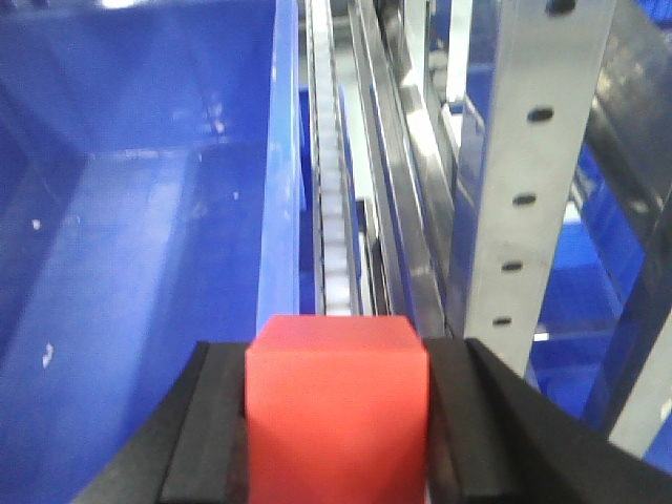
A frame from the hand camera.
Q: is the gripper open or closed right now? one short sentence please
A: it's closed around a red block.
Q: Check whether the distance from the camera to the red block @ <337, 405> exceeds 6 centimetres.
A: yes
Q: Can you see whether point <401, 358> or point <519, 260> is farther from the camera?
A: point <519, 260>
Q: dist the red block @ <337, 405> to point <83, 397>? Say it as you would aloud.
A: thirty-nine centimetres
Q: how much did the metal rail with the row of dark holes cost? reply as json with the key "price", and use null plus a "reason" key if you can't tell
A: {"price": null, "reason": "can't tell the price from a photo"}
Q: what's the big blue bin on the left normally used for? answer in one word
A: storage
